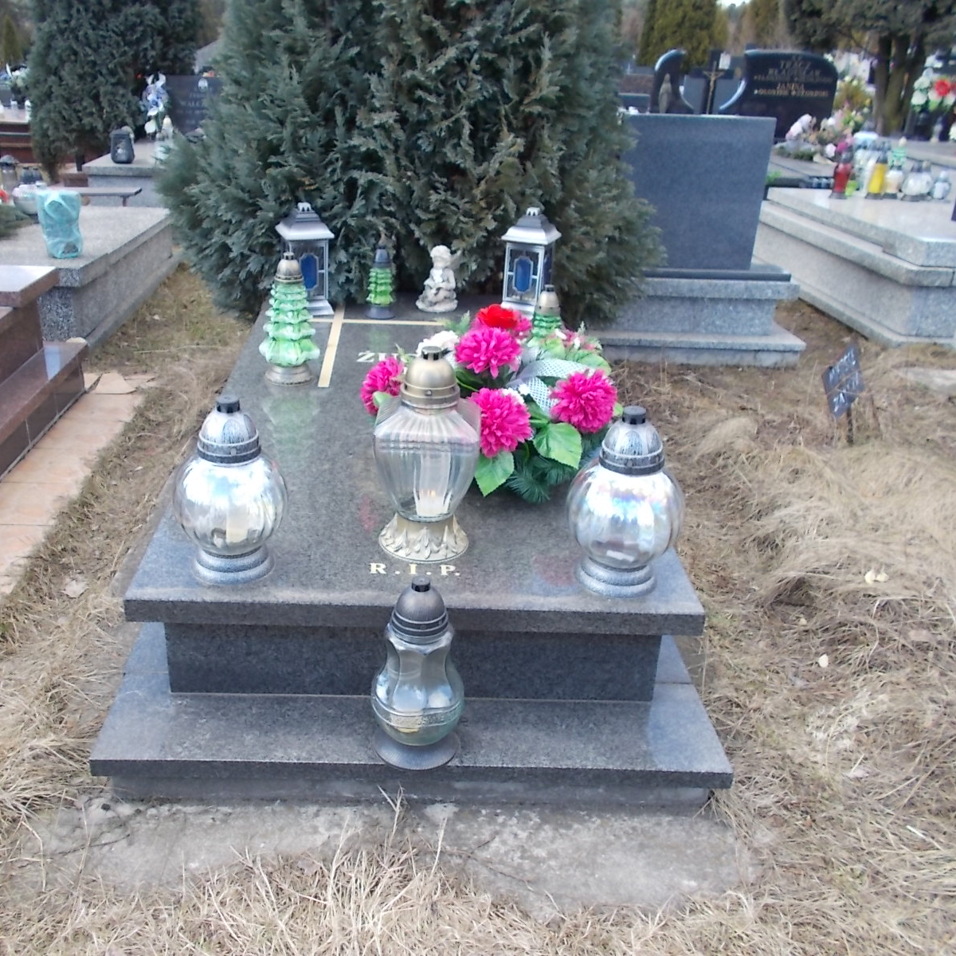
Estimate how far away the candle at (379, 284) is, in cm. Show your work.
Endpoints: (382, 238), (380, 319)
Physical span ~ 27.4 cm
Span in the image = sqrt((382 - 380)**2 + (319 - 238)**2) = 81 px
Focal length ~ 960 px
Distance from the camera = focal length * physical span / span in the image = 960 * 27.4 / 81 = 324.7 cm
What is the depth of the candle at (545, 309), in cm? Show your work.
Endpoints: (549, 284), (542, 339)
Physical span ~ 16.7 cm
Span in the image = sqrt((549 - 542)**2 + (339 - 284)**2) = 55 px
Distance from the camera = focal length * physical span / span in the image = 960 * 16.7 / 55 = 291.5 cm
